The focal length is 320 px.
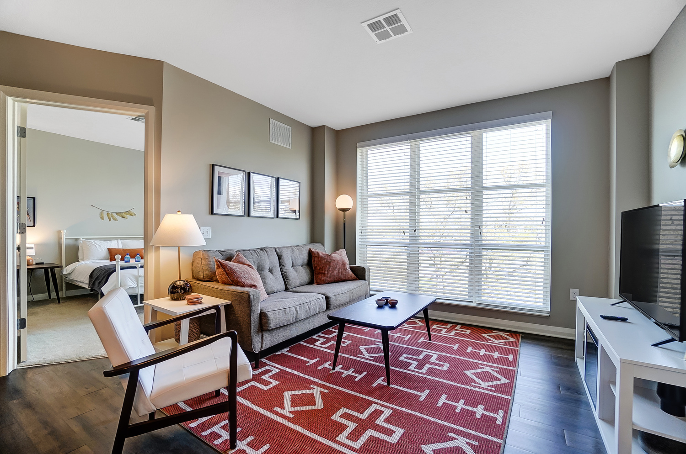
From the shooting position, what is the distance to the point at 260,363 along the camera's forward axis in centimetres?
275

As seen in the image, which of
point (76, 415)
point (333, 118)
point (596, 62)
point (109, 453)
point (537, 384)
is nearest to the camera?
point (109, 453)

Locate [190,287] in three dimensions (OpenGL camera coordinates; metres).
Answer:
(-1.31, -0.52, -2.76)

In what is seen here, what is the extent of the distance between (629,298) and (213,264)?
10.9 feet

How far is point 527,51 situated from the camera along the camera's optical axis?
2.75 metres

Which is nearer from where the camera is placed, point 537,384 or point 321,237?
point 537,384

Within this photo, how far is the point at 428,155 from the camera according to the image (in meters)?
4.25

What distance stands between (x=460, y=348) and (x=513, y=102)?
2795 millimetres

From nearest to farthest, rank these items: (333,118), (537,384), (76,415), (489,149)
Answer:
(76,415), (537,384), (489,149), (333,118)

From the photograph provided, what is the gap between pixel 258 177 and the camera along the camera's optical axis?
12.9 ft

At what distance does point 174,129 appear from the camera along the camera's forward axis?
301 centimetres

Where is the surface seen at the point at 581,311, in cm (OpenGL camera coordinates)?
(183, -64, -245)

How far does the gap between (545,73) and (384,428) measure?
11.3ft

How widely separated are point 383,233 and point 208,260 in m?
2.45

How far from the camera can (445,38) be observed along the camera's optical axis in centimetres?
256

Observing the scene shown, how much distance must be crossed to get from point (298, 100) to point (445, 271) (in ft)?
9.18

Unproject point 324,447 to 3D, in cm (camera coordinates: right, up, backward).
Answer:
(-10, -116, -169)

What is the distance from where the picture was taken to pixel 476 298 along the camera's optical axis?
12.7 feet

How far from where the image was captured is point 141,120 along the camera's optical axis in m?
4.35

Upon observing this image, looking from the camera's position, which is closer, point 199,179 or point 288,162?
point 199,179

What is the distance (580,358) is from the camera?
264 cm

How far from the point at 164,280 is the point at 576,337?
3.62m

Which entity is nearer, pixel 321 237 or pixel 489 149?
pixel 489 149
